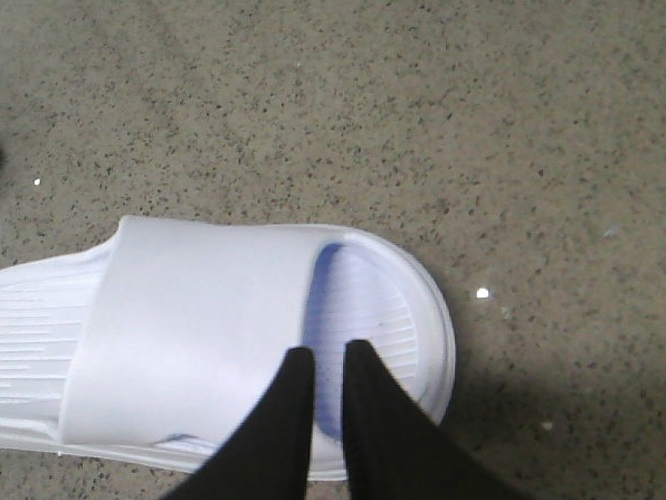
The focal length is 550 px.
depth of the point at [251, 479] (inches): 3
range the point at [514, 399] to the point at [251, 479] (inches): 6
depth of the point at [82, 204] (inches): 12
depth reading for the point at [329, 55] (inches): 12
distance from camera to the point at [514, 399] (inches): 8
